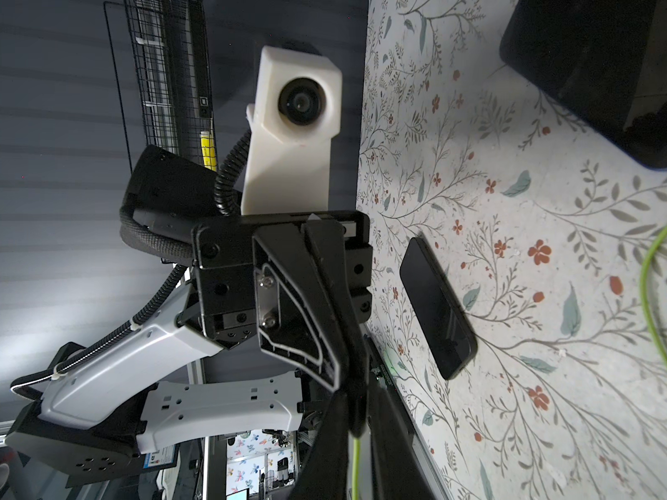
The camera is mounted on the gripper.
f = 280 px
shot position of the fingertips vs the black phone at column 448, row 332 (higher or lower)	lower
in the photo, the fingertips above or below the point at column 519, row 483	above
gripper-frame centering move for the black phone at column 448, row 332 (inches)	right 3.4, down 4.5
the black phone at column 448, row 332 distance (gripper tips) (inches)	8.4
